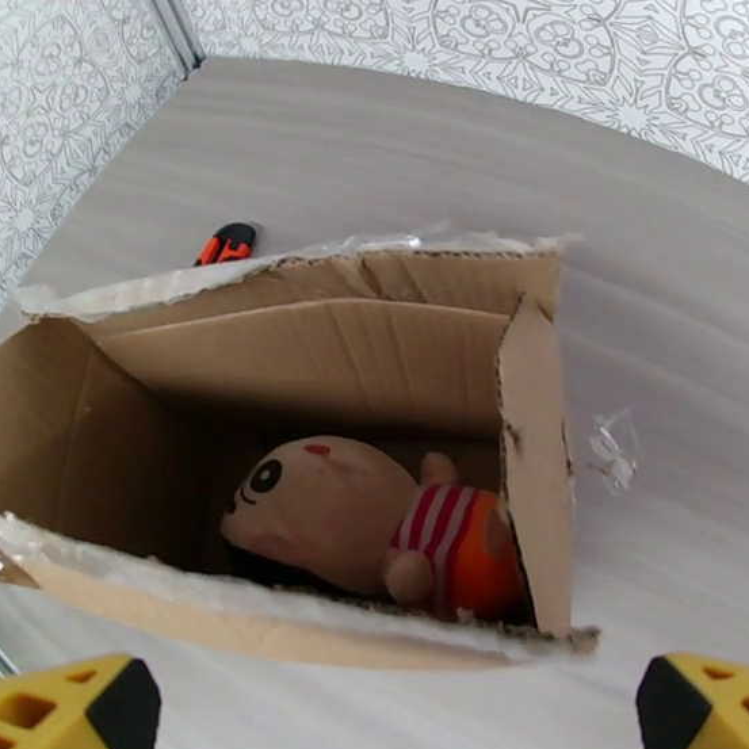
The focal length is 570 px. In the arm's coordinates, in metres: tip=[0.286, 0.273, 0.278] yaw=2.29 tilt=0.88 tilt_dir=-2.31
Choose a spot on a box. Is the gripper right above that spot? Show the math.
Box: at (123, 413)
Spot straight below the gripper: (467, 657)
Error right in the image ~ -0.175 m
Error up in the image ~ 0.123 m
Image right, in the arm's axes = (cos(yaw), sin(yaw)) = (cos(2.29), sin(2.29)) = (-0.659, 0.752)
Image up, in the arm's axes = (-sin(yaw), cos(yaw)) = (-0.752, -0.659)
Move = error right * image right + error up * image up = -0.175 * (-0.659, 0.752) + 0.123 * (-0.752, -0.659) = (0.023, -0.213) m
Goal = tip + move = (0.286, 0.273) + (0.023, -0.213) = (0.309, 0.060) m
Length of the move = sqrt(0.023**2 + (-0.213)**2) = 0.214 m
Lined up (within 0.02 m)? 0.214 >= 0.02, so no
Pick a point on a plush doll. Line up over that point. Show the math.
Plush doll: at (331, 509)
Spot straight below the gripper: (467, 657)
Error right in the image ~ -0.060 m
Error up in the image ~ 0.075 m
Image right, in the arm's axes = (cos(yaw), sin(yaw)) = (cos(2.29), sin(2.29)) = (-0.659, 0.752)
Image up, in the arm's axes = (-sin(yaw), cos(yaw)) = (-0.752, -0.659)
Move = error right * image right + error up * image up = -0.060 * (-0.659, 0.752) + 0.075 * (-0.752, -0.659) = (-0.017, -0.095) m
Goal = tip + move = (0.286, 0.273) + (-0.017, -0.095) = (0.269, 0.178) m
Length of the move = sqrt((-0.017)**2 + (-0.095)**2) = 0.097 m
Already lined up (within 0.02 m)? 0.097 >= 0.02, so no
